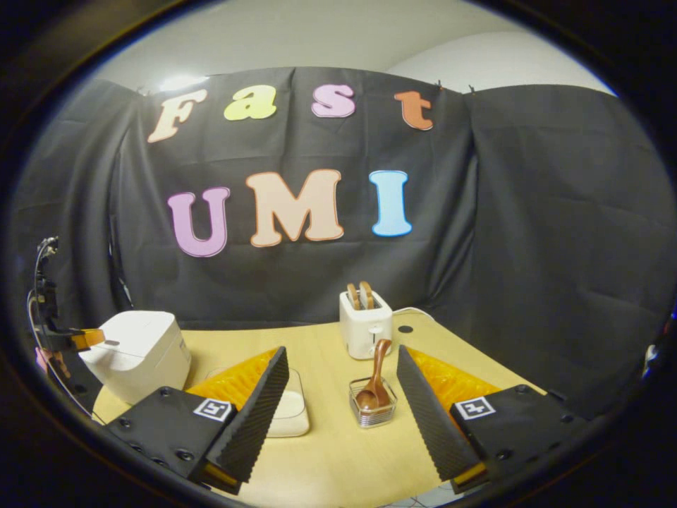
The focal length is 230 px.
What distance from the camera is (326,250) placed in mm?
873

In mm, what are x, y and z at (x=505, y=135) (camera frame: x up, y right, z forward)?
(650, 779, 693)

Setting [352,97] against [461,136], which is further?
[461,136]

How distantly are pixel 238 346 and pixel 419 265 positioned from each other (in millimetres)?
799

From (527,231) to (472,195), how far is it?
345 mm

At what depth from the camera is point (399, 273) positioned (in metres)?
0.92

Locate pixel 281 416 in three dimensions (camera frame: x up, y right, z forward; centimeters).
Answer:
(-40.4, -13.1, 36.0)

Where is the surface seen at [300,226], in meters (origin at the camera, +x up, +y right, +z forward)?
(0.117, -0.143, 0.837)

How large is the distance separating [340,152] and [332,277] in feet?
1.90

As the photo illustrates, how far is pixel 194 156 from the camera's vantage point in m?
0.70

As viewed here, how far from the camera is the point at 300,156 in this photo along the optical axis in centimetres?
79.4

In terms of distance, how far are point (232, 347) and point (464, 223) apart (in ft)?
3.69

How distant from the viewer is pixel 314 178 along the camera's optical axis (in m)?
0.82

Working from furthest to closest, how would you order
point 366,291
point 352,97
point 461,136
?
point 461,136 → point 352,97 → point 366,291

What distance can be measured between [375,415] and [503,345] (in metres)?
0.88

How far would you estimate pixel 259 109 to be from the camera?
2.344 feet

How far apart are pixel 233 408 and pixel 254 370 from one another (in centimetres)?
4.5

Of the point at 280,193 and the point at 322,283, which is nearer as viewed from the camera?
the point at 280,193

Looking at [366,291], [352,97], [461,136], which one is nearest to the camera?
[366,291]

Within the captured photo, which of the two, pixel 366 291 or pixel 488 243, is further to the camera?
pixel 488 243

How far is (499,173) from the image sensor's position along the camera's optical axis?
2.584 feet

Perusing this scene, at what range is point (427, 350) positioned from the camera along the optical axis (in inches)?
24.08

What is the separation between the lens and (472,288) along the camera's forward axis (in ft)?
3.27
